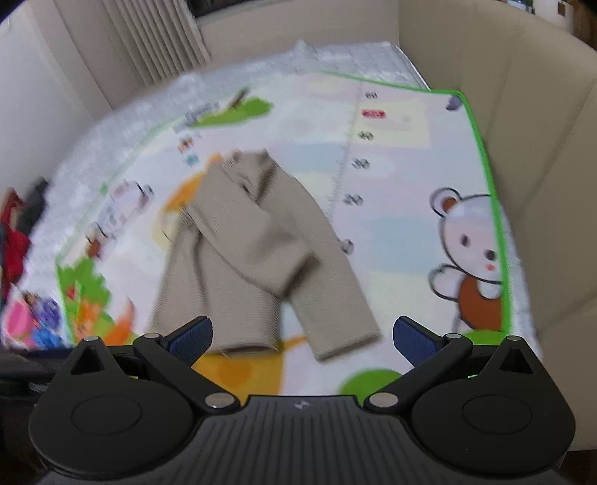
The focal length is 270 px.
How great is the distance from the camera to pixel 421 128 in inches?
21.10

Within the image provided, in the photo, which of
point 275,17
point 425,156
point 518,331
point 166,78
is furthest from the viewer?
point 166,78

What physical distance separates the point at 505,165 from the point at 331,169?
338mm

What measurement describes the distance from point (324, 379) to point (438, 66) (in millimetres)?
825

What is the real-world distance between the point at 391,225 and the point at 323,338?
21.1cm

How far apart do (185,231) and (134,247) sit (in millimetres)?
152

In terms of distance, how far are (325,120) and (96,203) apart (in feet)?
2.43

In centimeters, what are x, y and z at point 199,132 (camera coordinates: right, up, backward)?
(-30.9, 36.4, -74.4)

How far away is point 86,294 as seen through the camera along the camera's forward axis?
19.88 inches

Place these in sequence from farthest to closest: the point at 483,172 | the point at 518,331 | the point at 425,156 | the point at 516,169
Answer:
1. the point at 425,156
2. the point at 483,172
3. the point at 516,169
4. the point at 518,331

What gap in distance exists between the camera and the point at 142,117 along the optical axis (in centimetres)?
102.4

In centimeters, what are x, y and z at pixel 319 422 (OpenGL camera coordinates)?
(0.4, -3.5, -5.0)

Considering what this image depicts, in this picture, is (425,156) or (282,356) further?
(425,156)

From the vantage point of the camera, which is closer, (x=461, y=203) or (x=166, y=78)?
(x=461, y=203)

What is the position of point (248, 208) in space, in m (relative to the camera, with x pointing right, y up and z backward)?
(-0.082, 0.069, -0.427)

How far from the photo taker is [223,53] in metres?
1.72

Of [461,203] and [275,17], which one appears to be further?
[275,17]

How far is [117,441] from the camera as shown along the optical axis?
3.5cm

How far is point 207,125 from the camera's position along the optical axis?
760 millimetres

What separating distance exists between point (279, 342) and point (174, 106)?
1.07 meters

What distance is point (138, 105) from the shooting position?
1.18 metres

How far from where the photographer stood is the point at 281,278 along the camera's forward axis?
1.223 feet

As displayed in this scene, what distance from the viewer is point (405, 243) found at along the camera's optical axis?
0.41 m
